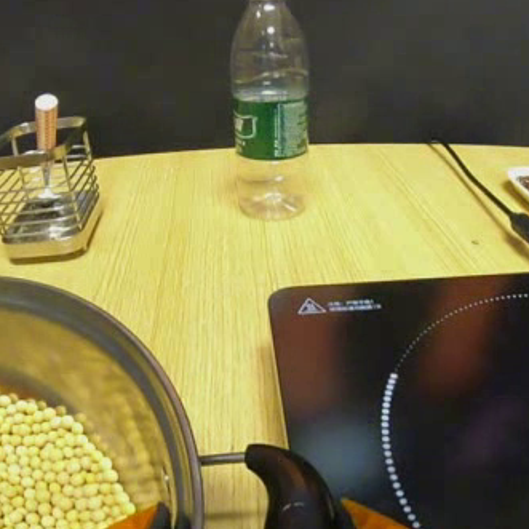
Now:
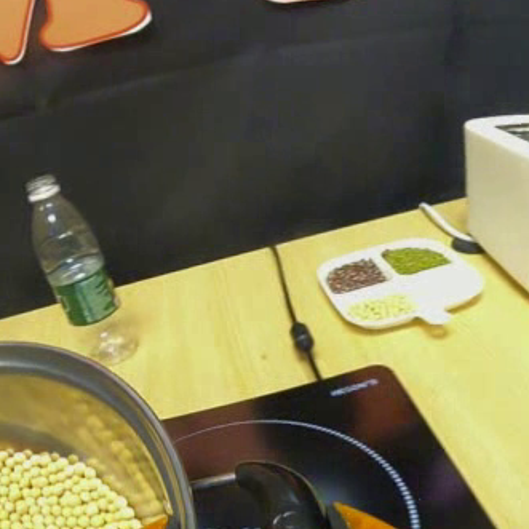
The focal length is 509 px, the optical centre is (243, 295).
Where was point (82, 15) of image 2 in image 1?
out of view
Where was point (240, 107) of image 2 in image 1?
[431, 2]
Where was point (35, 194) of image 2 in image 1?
out of view
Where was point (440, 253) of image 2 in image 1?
out of view
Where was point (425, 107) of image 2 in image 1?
out of view
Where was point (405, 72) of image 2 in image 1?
out of view
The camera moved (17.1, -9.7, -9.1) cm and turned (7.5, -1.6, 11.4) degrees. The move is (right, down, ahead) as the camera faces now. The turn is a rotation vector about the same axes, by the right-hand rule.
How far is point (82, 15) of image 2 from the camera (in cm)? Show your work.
Same point in image 1: out of view, so can't triangulate
Depth ≈ 53.7 cm
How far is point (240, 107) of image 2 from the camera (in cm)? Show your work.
Same point in image 1: (431, 2)
Lens distortion: too large to triangulate
Depth ≈ 63.8 cm
